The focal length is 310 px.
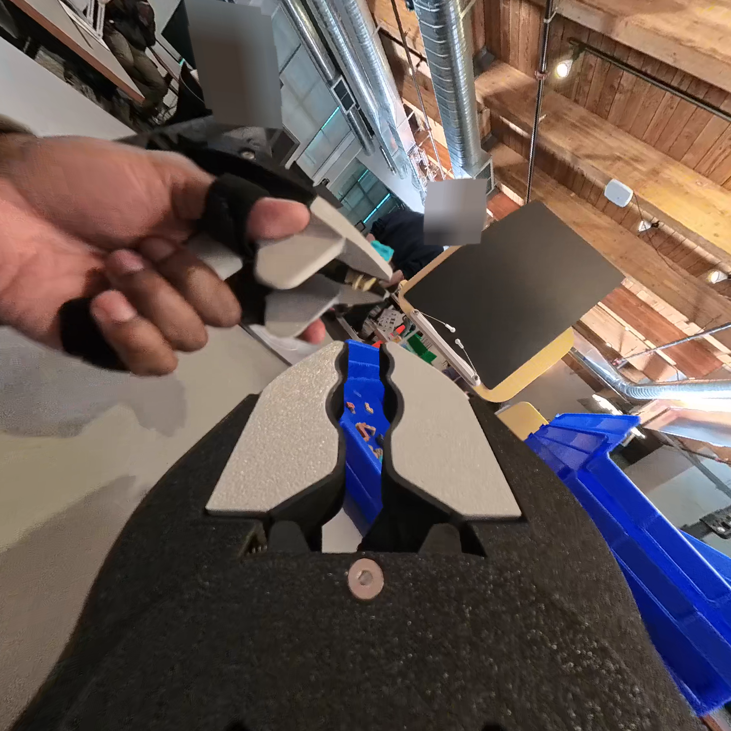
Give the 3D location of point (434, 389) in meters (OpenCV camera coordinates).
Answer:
(0.022, 0.008, 0.099)

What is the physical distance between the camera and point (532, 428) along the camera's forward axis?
5.761 feet

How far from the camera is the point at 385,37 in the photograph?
4583 mm

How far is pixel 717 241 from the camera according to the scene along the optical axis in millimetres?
2564

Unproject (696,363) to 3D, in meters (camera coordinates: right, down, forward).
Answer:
(4.692, -0.024, 4.351)

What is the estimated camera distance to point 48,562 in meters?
0.129

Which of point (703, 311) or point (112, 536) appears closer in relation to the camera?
point (112, 536)

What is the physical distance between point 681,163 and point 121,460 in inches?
168.51

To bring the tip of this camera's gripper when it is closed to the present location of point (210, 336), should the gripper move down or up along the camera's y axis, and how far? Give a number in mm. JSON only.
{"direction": "up", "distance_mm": 23}

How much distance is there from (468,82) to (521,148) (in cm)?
171.0

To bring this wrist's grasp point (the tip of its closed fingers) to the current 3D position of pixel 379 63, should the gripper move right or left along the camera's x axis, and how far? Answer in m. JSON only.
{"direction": "right", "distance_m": 0.204}

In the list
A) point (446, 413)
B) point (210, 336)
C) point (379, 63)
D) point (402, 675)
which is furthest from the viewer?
point (379, 63)

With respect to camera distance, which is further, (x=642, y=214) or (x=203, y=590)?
(x=642, y=214)

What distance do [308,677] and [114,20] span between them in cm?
491.5

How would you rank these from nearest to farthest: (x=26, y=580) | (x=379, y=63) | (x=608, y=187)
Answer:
(x=26, y=580) → (x=608, y=187) → (x=379, y=63)

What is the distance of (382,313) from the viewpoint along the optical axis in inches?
180.05

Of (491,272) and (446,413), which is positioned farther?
(491,272)

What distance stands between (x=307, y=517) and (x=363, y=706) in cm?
3.5

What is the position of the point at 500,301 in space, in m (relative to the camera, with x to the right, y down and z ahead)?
(0.296, -0.140, 0.672)

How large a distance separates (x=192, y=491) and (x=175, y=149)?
17.3cm

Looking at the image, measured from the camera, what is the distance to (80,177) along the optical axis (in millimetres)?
122

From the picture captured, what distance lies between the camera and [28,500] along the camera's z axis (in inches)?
5.41

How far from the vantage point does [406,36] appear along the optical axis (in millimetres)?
3982

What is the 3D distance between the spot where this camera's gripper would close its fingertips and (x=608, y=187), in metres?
4.002

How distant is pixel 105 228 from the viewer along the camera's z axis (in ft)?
0.430

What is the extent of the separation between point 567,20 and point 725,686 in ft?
13.582

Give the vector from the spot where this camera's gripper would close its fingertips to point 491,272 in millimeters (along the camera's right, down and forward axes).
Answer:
(285, -200, 546)
